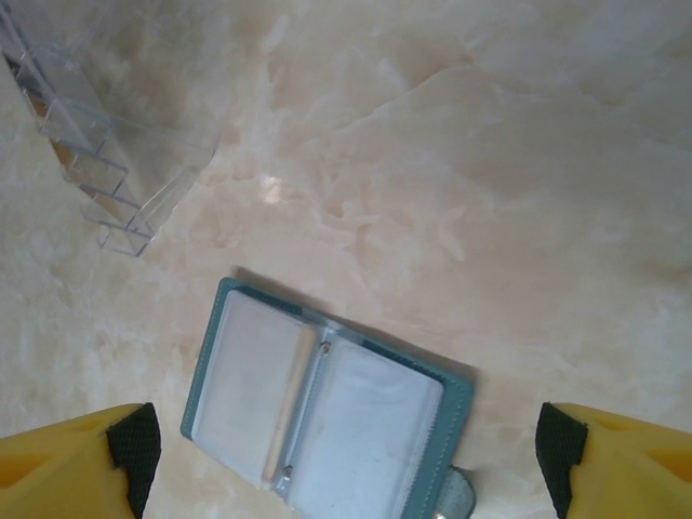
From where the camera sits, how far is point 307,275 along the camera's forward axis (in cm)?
23.8

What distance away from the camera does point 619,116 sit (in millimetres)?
169

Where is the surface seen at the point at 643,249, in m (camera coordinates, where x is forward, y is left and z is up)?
(0.162, -0.115, 0.006)

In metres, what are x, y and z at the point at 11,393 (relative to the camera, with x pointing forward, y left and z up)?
(0.396, 0.315, -0.121)

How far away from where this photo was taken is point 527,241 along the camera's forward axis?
0.18m

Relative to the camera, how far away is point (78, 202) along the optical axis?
36.0 cm

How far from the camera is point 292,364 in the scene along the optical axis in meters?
0.22

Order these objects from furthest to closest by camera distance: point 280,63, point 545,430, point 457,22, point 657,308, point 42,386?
point 42,386, point 280,63, point 457,22, point 657,308, point 545,430

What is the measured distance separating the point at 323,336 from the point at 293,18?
0.625ft

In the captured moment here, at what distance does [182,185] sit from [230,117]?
0.196 ft

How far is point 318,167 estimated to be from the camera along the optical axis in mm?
240

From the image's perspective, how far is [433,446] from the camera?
18.8 centimetres

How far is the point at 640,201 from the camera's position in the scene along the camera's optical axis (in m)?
0.16

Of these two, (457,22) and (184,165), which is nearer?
(457,22)

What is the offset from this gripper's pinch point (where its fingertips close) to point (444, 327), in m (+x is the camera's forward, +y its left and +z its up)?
(0.105, -0.045, 0.006)

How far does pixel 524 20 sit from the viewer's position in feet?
0.62

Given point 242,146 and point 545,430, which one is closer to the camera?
point 545,430

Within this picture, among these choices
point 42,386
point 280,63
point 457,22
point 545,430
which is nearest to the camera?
point 545,430

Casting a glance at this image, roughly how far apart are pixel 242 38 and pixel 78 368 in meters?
0.28

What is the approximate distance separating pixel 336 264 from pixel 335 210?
3.0 cm

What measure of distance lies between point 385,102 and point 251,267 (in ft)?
0.40

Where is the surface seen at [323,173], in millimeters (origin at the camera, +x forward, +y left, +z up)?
(237, 12, 51)

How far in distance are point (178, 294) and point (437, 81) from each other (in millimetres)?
210

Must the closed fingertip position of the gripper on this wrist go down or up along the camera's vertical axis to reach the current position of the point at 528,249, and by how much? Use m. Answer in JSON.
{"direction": "up", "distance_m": 0.042}

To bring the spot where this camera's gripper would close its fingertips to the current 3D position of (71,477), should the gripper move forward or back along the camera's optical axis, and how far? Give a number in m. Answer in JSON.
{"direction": "back", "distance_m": 0.028}

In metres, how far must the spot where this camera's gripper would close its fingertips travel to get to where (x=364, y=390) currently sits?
0.12
